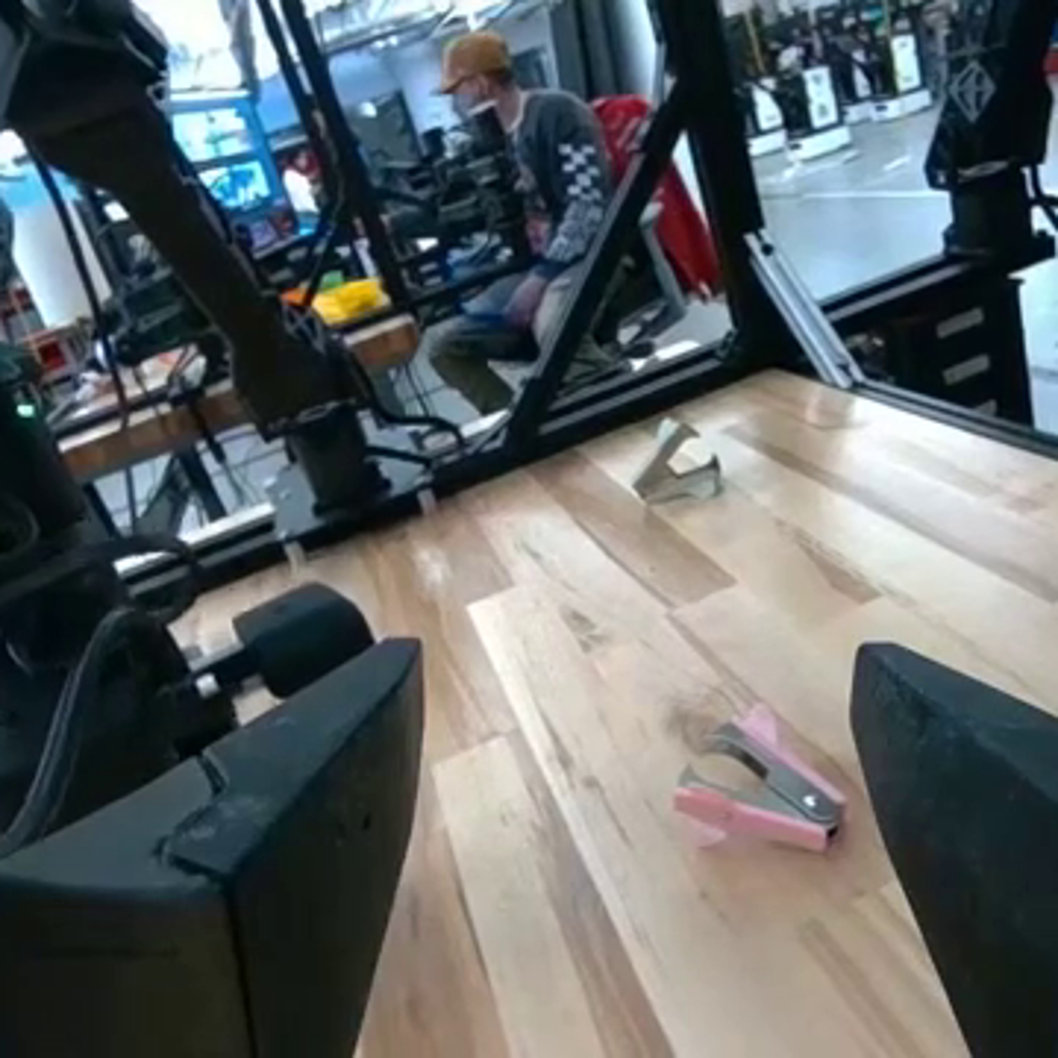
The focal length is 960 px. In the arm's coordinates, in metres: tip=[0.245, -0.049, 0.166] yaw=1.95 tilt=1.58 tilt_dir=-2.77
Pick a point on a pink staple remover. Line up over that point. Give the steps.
Pink staple remover: at (762, 803)
Spot straight below the gripper: below the picture
Error right in the picture ≈ 0.012 m
Error up in the picture ≈ 0.179 m
Picture right, in the arm's axes = (cos(yaw), sin(yaw)) = (cos(1.95), sin(1.95)) = (-0.370, 0.929)
Picture up, in the arm's axes = (-sin(yaw), cos(yaw)) = (-0.929, -0.370)
Move = error right × picture right + error up × picture up = 0.012 × (-0.370, 0.929) + 0.179 × (-0.929, -0.370) = (-0.171, -0.055) m
New position = tip + move = (0.245, -0.049) + (-0.171, -0.055) = (0.074, -0.104) m
Length of the move = √((-0.171)² + (-0.055)²) = 0.180 m
Lined up to begin with (within 0.02 m)? 0.180 ≥ 0.02, so no
